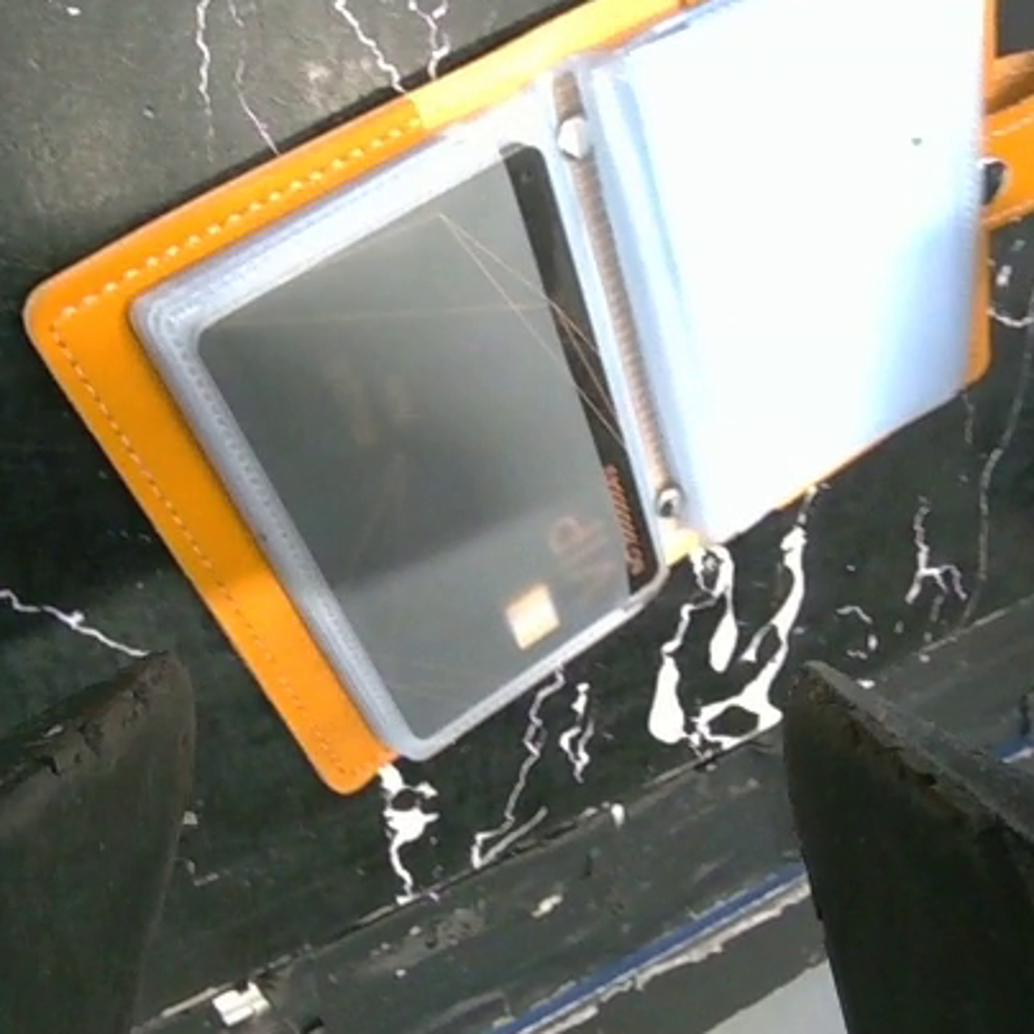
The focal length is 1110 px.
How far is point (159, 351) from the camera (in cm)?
13.8
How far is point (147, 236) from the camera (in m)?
0.14
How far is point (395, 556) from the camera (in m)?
0.17
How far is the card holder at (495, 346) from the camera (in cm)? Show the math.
Physical span: about 15.1 cm
Edges: (177, 555), (996, 64)
Span in the image = sqrt((996 - 177)^2 + (555 - 64)^2) = 955 px
Distance = focal length * physical span / span in the image = 1110 * 15.1 / 955 = 17.6 cm
